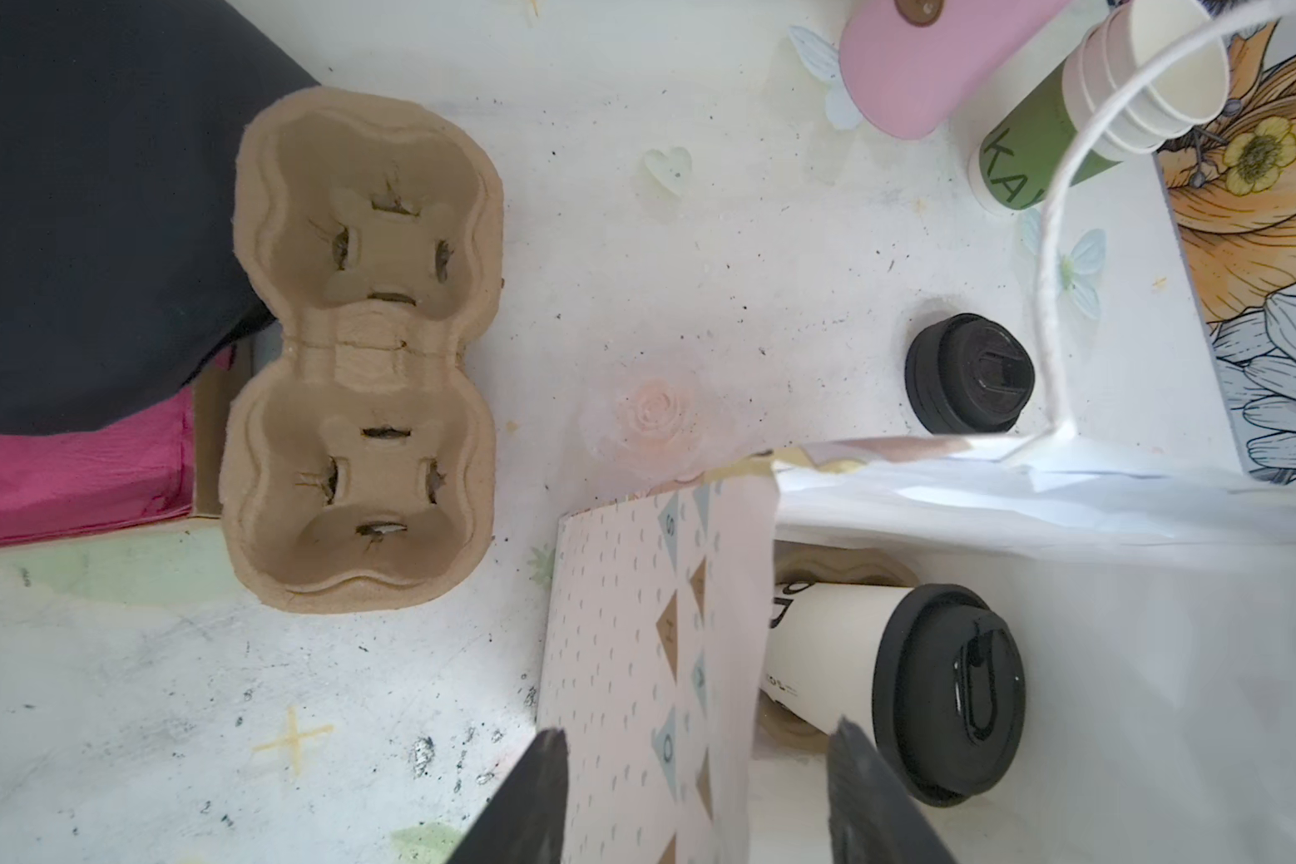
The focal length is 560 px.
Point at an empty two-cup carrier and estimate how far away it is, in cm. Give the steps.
Location: (363, 352)
Endpoints: (351, 611), (377, 96)
Span in pixels = √((377 - 351)² + (611 - 96)²) = 516 px
Real span ≈ 21.5 cm
Depth = focal length · real span / span in pixels = 560 · 21.5 / 516 = 23.3 cm
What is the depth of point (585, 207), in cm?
35.8
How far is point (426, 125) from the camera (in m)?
0.263
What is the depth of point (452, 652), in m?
0.303
